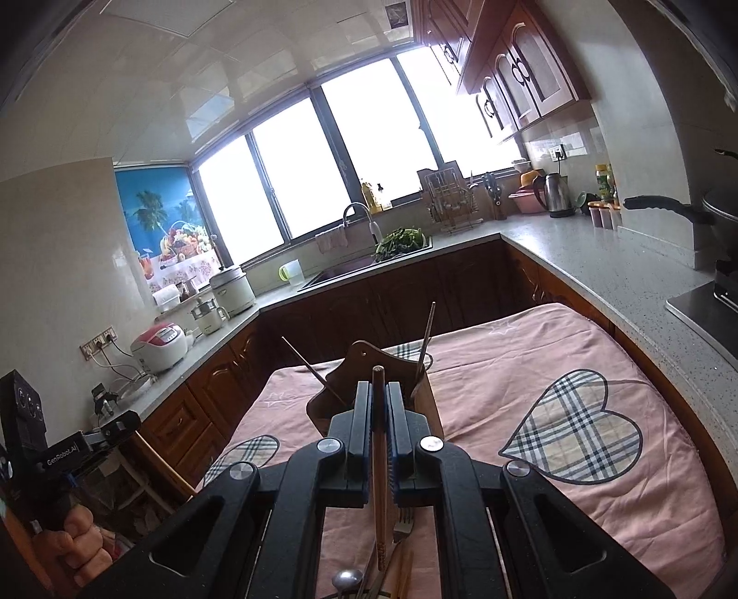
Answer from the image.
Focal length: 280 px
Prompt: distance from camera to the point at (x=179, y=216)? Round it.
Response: 1.8 metres

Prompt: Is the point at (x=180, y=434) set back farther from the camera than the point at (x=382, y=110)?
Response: No

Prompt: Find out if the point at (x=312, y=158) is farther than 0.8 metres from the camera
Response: Yes

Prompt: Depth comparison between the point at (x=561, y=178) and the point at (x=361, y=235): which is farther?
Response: The point at (x=361, y=235)

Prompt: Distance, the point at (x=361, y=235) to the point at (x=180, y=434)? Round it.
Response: 1.6 metres

